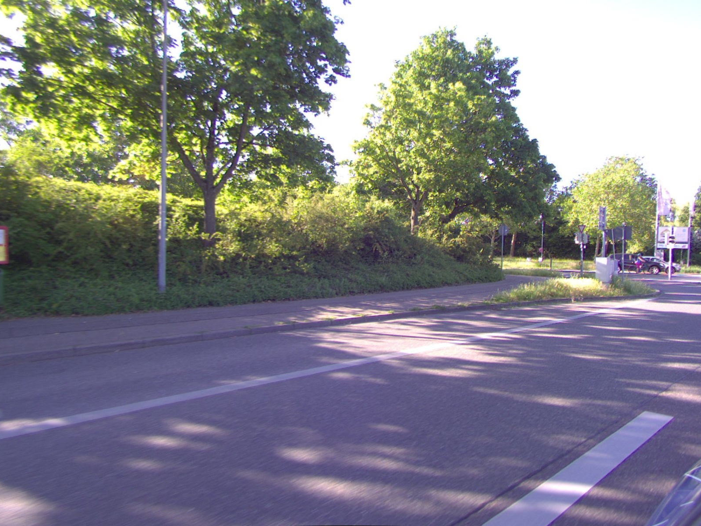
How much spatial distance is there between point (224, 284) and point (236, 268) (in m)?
0.99

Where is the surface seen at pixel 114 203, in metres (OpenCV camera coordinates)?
(-6.68, -1.63, 12.25)

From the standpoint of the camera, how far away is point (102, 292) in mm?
10008

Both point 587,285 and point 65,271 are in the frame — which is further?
point 587,285

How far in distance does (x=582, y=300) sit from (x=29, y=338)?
15.5 metres

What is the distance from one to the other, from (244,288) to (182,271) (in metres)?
1.68

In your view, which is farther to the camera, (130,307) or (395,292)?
(395,292)

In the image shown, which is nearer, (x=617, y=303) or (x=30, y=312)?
(x=30, y=312)

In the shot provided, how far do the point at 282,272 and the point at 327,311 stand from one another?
3974mm

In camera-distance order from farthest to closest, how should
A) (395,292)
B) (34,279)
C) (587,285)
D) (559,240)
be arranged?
1. (559,240)
2. (587,285)
3. (395,292)
4. (34,279)

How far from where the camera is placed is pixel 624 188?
152 feet

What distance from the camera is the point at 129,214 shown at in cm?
1363

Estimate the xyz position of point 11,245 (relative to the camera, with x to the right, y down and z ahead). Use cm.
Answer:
(-786, -39, 1007)

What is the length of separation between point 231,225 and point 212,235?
2.66 ft

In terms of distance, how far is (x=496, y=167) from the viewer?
2374 cm

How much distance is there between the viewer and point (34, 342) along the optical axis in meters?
6.94

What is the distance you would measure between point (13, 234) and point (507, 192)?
70.7 ft

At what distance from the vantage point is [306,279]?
13929 millimetres

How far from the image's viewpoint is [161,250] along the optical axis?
10.8 meters

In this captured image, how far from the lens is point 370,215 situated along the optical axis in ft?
57.9

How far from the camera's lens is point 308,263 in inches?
569

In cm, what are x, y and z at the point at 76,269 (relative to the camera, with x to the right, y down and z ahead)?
(-676, 16, 1069)

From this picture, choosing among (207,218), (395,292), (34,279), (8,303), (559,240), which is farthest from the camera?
(559,240)
